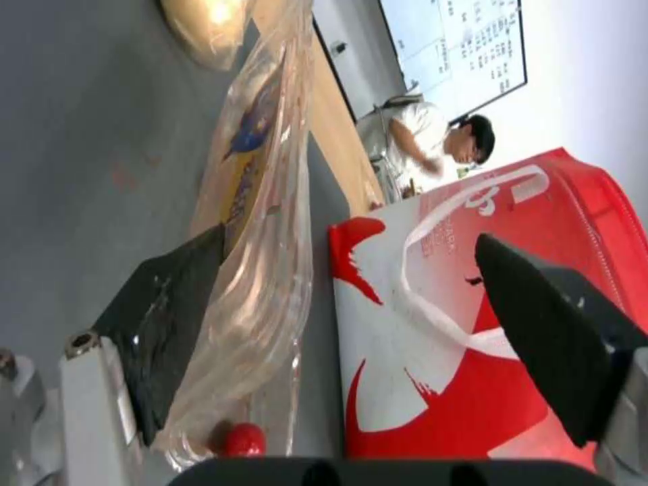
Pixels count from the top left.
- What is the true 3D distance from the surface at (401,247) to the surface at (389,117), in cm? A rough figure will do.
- 211 cm
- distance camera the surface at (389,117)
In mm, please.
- 2320 mm
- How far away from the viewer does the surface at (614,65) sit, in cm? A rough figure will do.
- 264 cm
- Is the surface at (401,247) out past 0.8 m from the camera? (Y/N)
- N
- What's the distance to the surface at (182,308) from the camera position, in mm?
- 93 mm
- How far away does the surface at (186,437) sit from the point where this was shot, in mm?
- 164 mm
